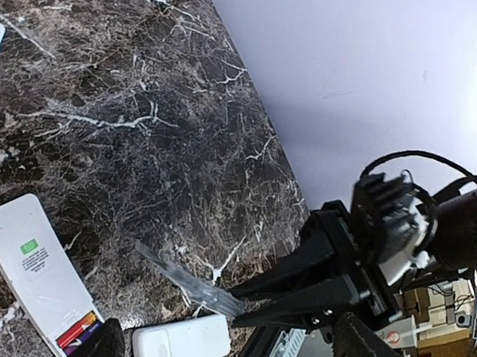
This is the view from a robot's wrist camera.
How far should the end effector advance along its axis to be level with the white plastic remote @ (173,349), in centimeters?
11.2
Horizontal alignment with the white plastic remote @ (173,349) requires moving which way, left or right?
left
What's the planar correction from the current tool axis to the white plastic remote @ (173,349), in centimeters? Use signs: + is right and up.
-5.2, -18.5
